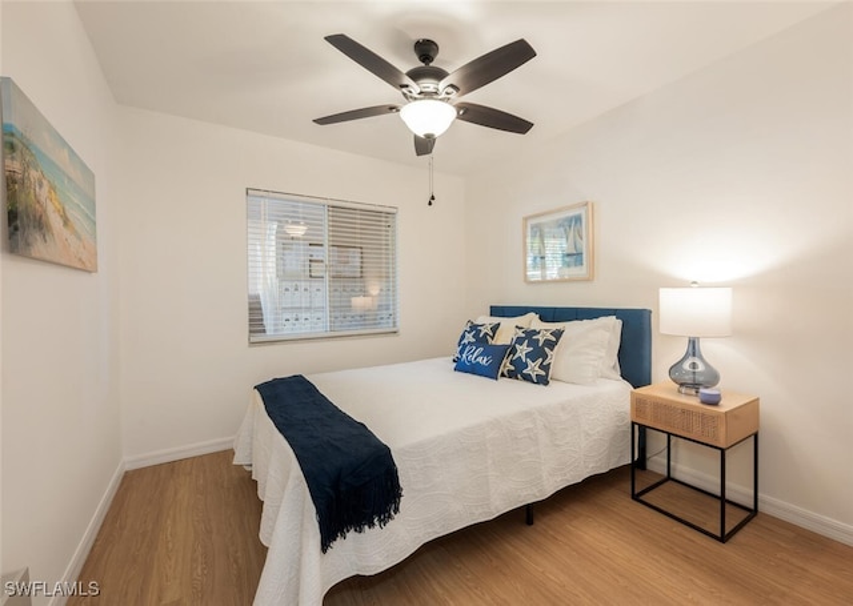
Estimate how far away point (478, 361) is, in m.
2.662
